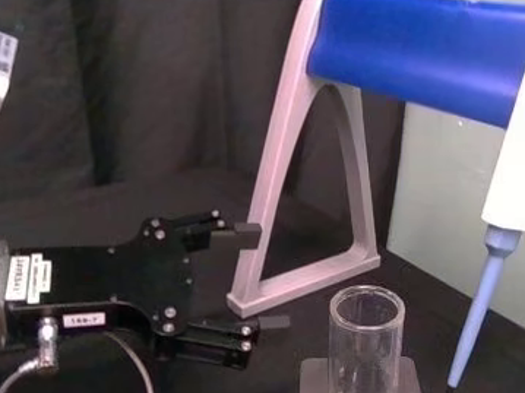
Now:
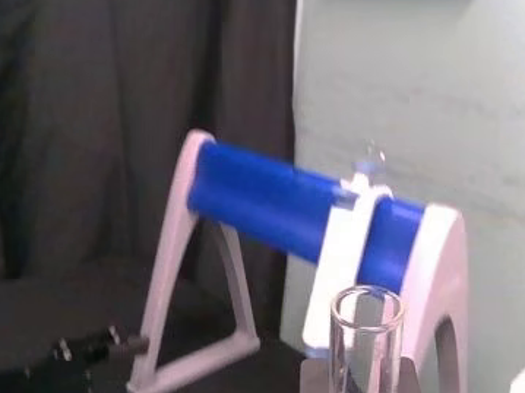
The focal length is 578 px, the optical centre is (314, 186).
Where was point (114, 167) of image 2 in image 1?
[211, 65]
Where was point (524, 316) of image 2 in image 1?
out of view
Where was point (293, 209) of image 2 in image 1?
[464, 53]
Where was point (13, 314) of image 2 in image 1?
[101, 218]
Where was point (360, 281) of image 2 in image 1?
out of view
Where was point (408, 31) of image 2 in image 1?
out of view
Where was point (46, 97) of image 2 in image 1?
out of view
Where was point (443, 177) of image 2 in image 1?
out of view
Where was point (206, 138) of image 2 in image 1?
out of view
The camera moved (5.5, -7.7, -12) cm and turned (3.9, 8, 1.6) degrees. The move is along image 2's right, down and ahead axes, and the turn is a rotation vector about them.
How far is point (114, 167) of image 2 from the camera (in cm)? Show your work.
In image 1: (211, 65)
Lens distortion: small
With the camera's turn undone = (211, 65) rotated by (-3.9, -8, -1.6) degrees = (124, 106)
Parallax in y = 106 - 167 = -61 px
Pixels from centre = 106 - 186 = -80 px
Depth = (focal length * move down - pixels from centre * move ahead) / parallax = (578 * (-7.7) - (-80) * (-12)) / (-61) = (-4450.6 - 960) / (-61) = -5410.6 / (-61) = 88.7 cm
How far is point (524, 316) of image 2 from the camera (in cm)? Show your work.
In image 1: out of view, so can't triangulate
Depth ~ 81.9 cm
